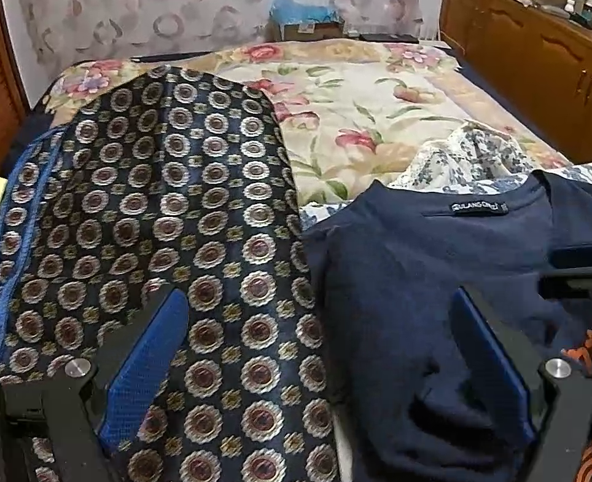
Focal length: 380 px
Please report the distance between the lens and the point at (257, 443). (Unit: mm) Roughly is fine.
Around 122 millimeters.
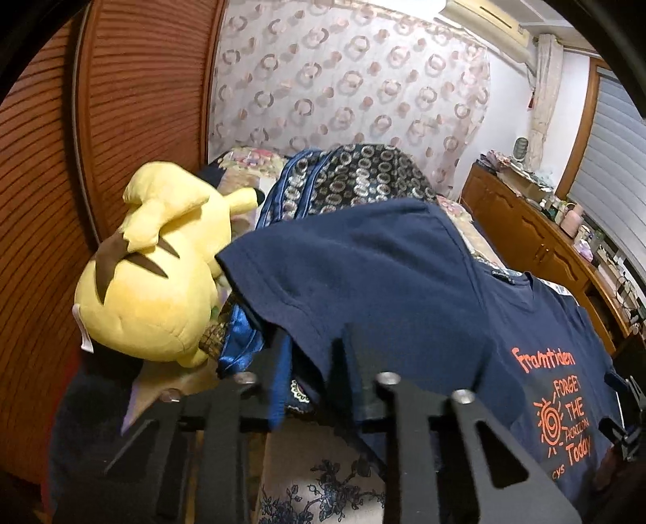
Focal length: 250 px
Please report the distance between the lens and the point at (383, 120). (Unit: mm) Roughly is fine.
Around 1608 millimeters.
